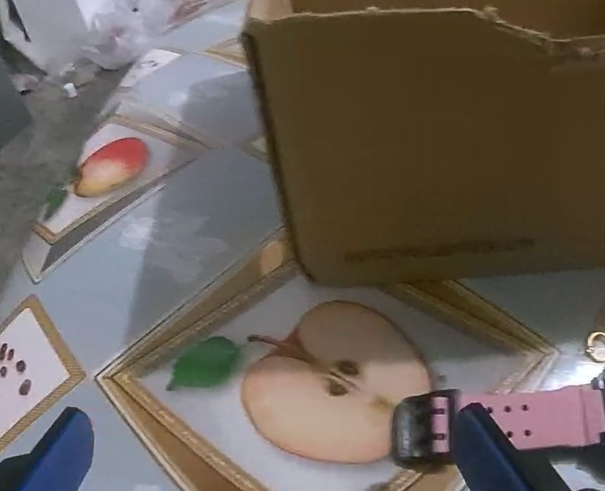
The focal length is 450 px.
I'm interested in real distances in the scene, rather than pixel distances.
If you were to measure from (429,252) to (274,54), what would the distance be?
0.097 metres

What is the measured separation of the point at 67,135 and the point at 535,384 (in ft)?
4.700

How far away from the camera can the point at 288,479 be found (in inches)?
5.43

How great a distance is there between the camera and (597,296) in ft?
0.546

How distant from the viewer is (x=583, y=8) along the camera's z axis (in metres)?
0.270

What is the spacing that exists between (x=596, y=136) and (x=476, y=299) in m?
0.083

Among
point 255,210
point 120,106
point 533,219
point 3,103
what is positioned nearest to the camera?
point 533,219

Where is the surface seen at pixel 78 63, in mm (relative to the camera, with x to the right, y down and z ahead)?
(-899, -769, 1579)

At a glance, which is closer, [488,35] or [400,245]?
[488,35]

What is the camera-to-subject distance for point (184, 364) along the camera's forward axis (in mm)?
172

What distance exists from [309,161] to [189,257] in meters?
0.097

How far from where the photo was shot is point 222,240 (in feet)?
0.699

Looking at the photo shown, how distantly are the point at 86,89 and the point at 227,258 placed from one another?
5.135 ft

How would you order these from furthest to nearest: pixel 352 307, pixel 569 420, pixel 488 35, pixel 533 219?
pixel 352 307 > pixel 533 219 > pixel 569 420 > pixel 488 35

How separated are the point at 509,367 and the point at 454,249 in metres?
0.050

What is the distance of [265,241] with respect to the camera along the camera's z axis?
0.210 m

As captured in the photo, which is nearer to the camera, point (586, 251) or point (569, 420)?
point (569, 420)

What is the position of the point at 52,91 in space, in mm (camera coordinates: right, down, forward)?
(-971, -635, 1514)

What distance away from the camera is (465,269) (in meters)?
0.177

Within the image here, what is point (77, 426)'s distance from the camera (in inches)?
3.76

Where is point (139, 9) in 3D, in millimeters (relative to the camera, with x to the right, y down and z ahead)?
(-651, -998, 1602)

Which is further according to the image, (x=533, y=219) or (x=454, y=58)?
(x=533, y=219)

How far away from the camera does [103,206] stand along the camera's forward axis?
241 millimetres
